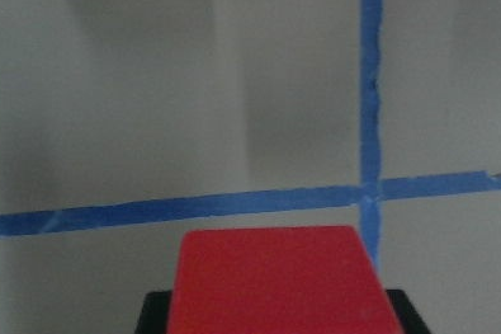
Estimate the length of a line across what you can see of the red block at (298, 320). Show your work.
Actual size ~ 5.0 cm
Edge pixels: (169, 320), (396, 320)
Apparent size = 396 - 169 = 227 px
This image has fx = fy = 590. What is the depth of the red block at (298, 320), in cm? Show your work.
Depth = focal length * actual size / apparent size = 590 * 5.0 / 227 = 13.0 cm
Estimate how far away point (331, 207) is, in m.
0.262
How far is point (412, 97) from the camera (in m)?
0.259
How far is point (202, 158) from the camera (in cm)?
25.3
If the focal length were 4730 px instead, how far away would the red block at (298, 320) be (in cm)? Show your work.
Depth = focal length * actual size / apparent size = 4730 * 5.0 / 227 = 104.2 cm
